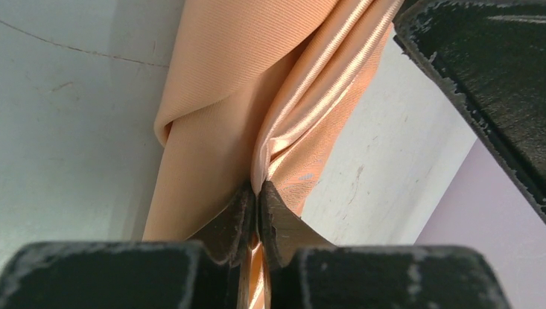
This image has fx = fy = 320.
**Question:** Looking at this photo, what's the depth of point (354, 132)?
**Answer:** 8.7 inches

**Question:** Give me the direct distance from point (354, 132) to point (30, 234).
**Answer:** 7.3 inches

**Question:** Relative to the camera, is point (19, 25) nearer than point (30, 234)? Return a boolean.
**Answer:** true

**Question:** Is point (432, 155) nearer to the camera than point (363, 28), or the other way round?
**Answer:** point (363, 28)

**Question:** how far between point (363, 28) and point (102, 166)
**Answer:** 4.0 inches

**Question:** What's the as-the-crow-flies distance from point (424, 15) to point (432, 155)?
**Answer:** 16.6 inches

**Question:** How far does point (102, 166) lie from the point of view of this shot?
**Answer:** 3.7 inches

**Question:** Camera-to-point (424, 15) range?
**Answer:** 3.0 inches

